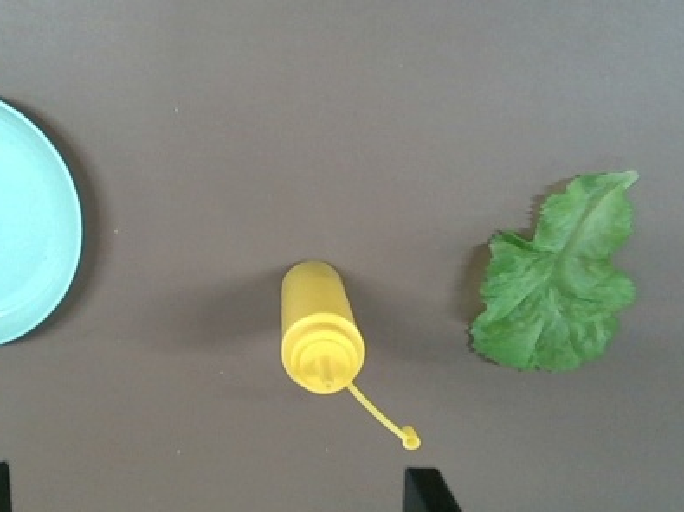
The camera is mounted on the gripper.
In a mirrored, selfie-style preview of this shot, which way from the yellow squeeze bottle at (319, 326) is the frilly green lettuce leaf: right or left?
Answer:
Left.
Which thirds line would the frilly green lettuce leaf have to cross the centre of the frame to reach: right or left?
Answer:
Left.
